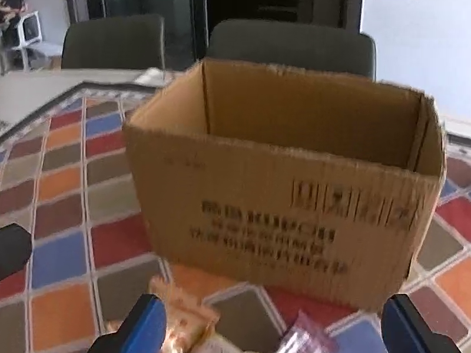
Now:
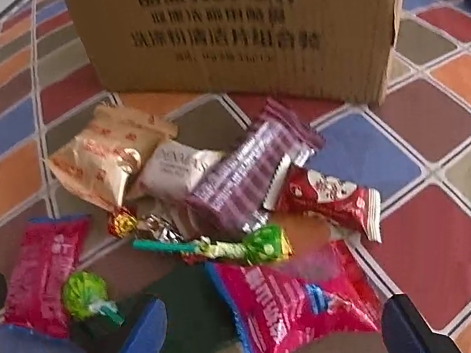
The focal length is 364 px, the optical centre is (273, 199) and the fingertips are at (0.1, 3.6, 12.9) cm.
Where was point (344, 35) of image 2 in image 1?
[368, 270]
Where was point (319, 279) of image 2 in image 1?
out of view
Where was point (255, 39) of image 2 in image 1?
[295, 260]
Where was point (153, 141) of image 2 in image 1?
[200, 327]
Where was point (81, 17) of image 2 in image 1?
[144, 195]
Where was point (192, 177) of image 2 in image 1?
out of view
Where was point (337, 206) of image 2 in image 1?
out of view
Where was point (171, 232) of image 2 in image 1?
out of view
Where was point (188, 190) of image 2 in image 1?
out of view
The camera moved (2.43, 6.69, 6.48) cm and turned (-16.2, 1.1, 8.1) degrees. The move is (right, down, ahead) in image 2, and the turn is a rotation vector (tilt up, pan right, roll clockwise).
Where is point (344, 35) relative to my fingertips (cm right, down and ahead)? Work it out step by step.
Match in image 1: (368, 270)
Lens distortion: too large to triangulate
Depth ≈ 20.1 cm
Right of the camera ≈ 4.3 cm
Down from the camera ≈ -9.9 cm
Offset = (right, down, depth) - fingertips = (4.3, -9.9, 20.1) - (0.1, 3.6, 12.9) = (4.2, -13.5, 7.2) cm
Between the fingers? no
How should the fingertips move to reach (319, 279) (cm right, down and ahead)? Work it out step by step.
Match in image 1: out of view, so can't triangulate
Depth ≈ 15.2 cm
Right of the camera = (x - centre x) * depth / focal length = (319 - 273) * 15.2 / 364 = 1.9 cm
Down from the camera = (y - centre y) * depth / focal length = (279 - 199) * 15.2 / 364 = 3.3 cm
Offset = (right, down, depth) - fingertips = (1.9, 3.3, 15.2) - (0.1, 3.6, 12.9) = (1.8, -0.3, 2.3) cm
Between the fingers? no
